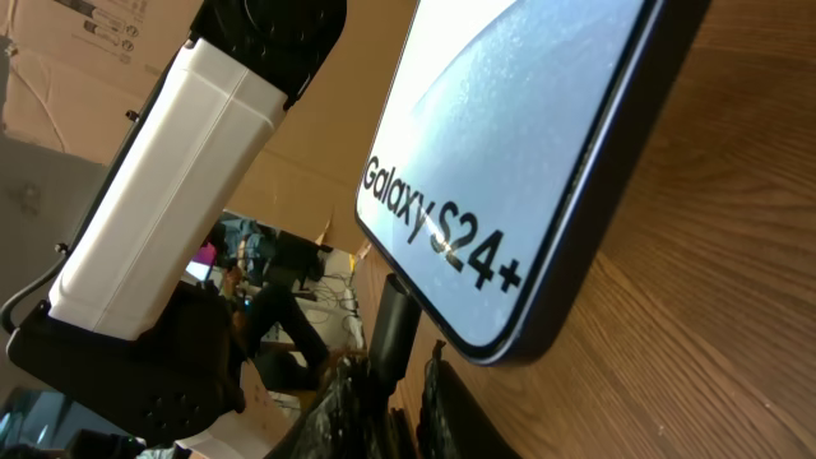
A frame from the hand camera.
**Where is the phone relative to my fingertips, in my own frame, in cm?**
1.8 centimeters right, 6.5 centimeters up and 1.0 centimeters back to get there.

